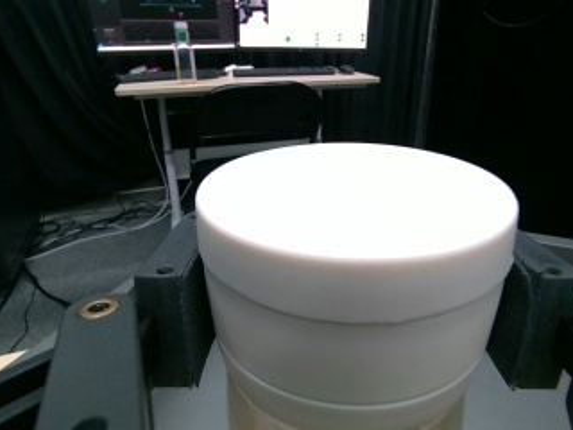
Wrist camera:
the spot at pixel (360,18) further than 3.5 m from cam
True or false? false
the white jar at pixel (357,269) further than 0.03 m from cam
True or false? true
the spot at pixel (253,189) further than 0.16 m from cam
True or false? false
